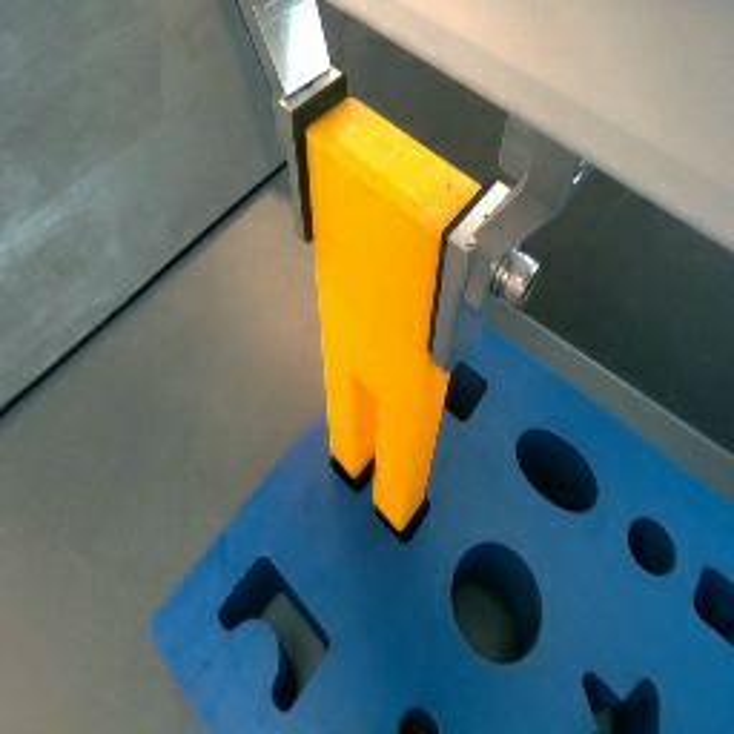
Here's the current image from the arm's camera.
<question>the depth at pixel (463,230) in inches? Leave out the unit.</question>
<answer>4.1</answer>
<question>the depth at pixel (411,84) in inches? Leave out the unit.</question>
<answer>15.1</answer>
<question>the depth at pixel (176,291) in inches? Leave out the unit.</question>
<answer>15.1</answer>
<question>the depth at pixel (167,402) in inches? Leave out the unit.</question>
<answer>13.1</answer>
